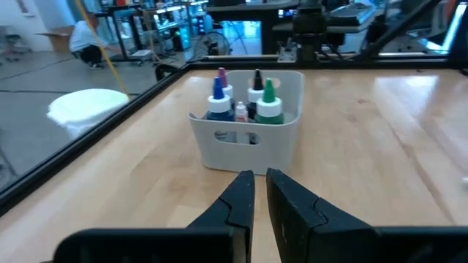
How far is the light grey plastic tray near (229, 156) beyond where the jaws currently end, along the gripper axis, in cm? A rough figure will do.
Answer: 18cm
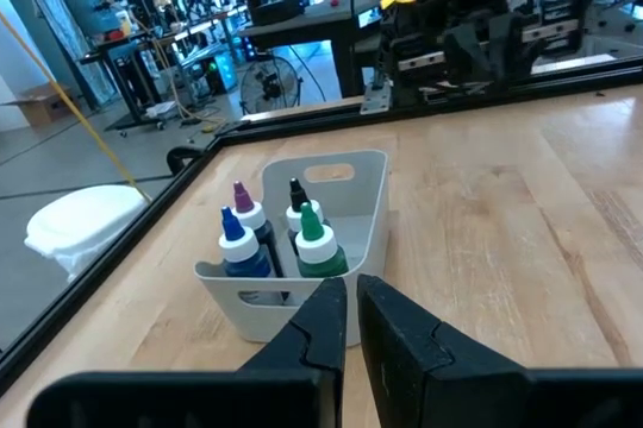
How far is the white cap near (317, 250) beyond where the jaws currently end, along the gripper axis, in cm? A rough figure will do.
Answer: 14cm
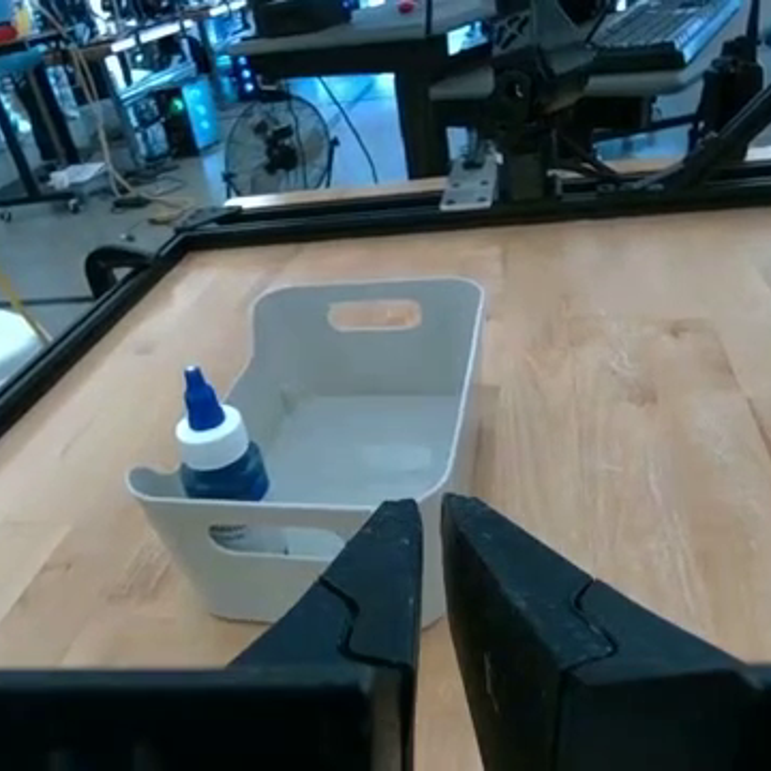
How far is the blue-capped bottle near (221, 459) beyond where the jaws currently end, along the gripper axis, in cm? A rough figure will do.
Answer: 16cm
